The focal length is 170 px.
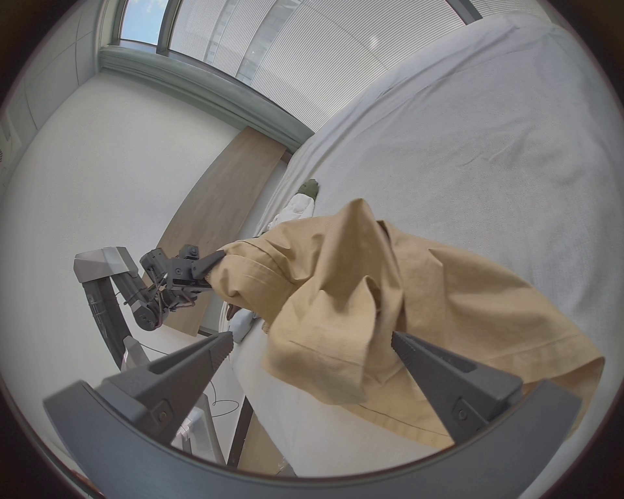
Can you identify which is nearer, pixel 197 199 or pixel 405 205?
pixel 405 205

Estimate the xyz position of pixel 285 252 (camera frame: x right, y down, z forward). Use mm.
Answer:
(-33, 3, 214)

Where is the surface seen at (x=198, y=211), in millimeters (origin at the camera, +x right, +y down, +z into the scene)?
(-661, -224, 864)

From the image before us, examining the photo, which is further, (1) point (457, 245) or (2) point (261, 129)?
(2) point (261, 129)

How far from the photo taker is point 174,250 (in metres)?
0.761

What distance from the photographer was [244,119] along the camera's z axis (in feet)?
3.446

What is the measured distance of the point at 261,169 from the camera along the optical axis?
3.693 ft

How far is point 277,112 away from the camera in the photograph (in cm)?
99.9

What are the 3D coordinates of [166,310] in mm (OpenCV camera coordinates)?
(-295, 123, 267)

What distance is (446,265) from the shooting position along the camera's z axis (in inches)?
5.14

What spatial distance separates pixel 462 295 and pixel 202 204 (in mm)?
1141

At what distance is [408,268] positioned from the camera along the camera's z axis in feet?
0.361

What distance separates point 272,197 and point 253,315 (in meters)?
0.815

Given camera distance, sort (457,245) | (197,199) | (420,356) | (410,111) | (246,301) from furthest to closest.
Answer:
(197,199) → (410,111) → (246,301) → (457,245) → (420,356)

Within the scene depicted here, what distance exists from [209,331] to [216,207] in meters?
0.720

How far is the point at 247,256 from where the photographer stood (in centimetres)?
21.4

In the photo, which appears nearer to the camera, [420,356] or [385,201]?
[420,356]

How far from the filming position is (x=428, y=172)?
191 millimetres

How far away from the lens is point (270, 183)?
1214mm

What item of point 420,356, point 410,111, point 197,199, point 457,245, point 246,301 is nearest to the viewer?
point 420,356

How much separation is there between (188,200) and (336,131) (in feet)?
2.933

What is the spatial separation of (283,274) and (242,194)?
3.252ft

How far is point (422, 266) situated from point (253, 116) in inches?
57.19
